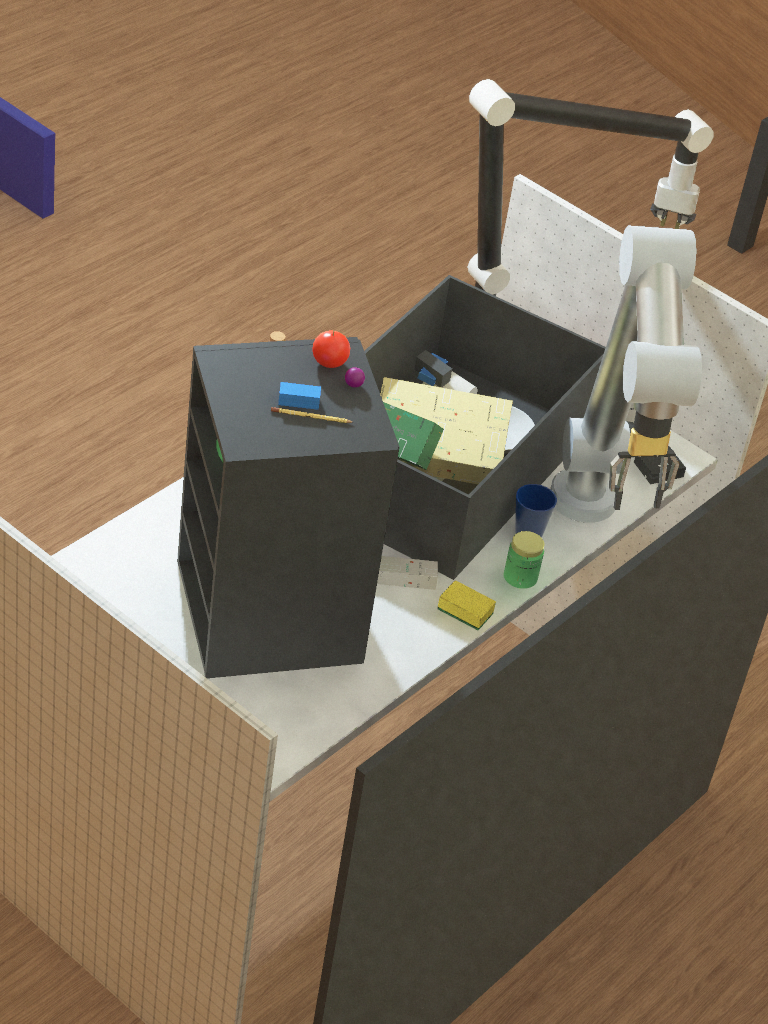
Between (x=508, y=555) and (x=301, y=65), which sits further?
(x=301, y=65)

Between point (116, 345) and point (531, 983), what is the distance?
7.771 feet

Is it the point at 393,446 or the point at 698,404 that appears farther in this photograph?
the point at 698,404

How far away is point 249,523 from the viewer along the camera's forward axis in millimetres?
3732

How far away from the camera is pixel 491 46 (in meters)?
7.661

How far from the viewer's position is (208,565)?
13.098ft

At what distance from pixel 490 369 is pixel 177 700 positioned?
1.264 meters

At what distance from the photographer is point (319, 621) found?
12.947 ft

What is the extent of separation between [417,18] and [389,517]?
392.5 centimetres

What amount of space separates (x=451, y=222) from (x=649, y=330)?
304.5 cm

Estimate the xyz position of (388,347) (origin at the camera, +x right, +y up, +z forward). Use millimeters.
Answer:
(9, 345, 4497)

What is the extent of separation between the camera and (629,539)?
506.9 centimetres

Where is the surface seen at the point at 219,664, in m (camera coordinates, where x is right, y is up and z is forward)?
(-0.304, -0.282, 3.961)

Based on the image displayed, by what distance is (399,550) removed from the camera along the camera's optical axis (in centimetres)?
429.2

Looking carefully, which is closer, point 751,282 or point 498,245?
point 498,245

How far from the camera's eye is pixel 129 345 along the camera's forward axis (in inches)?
242.46

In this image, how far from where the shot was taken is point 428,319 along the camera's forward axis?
4630mm
